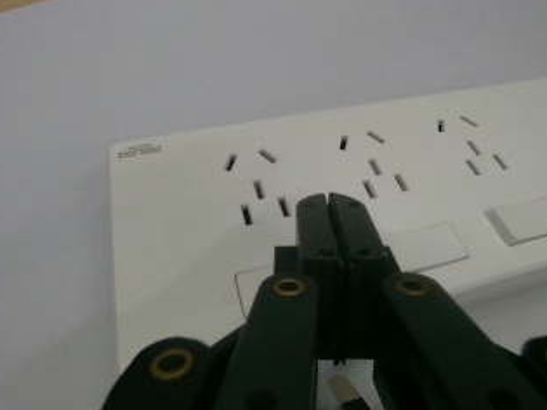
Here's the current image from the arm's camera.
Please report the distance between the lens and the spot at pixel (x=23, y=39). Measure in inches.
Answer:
About 8.6 inches.
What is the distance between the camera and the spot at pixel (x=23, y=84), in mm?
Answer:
About 195 millimeters.
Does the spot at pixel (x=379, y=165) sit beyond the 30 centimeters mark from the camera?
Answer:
Nope.
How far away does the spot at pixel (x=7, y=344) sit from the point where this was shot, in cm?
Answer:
About 12.1 centimeters.
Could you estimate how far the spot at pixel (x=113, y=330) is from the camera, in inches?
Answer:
About 4.9 inches.
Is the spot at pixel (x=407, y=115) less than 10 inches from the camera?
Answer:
Yep.
